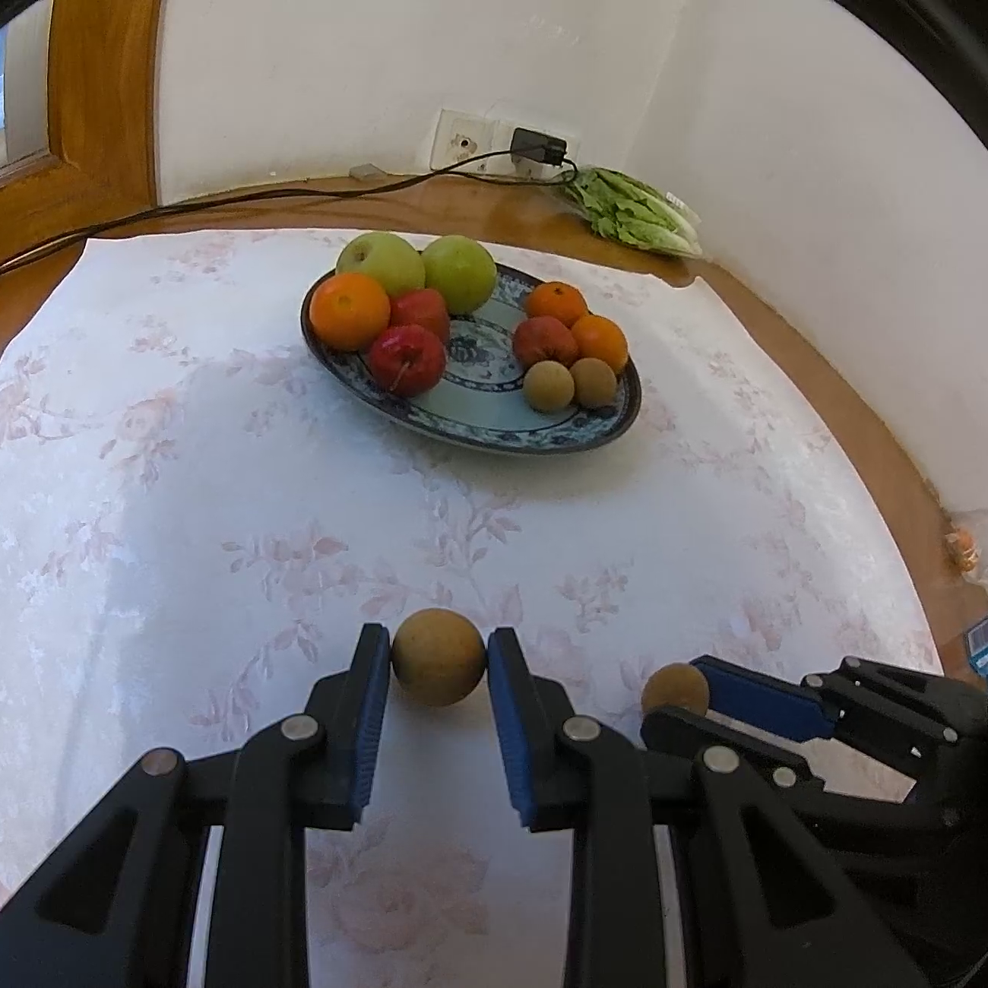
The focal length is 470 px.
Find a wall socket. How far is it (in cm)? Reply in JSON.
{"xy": [463, 135], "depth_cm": 43.8}
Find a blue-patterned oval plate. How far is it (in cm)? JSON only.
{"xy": [480, 410], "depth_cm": 20.1}
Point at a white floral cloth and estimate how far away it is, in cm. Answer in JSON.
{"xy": [163, 530], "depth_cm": 14.2}
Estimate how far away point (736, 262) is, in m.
0.544
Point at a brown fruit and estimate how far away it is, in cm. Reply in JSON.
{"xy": [438, 653], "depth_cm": 11.4}
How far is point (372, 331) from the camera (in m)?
0.185
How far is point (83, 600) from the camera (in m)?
0.120
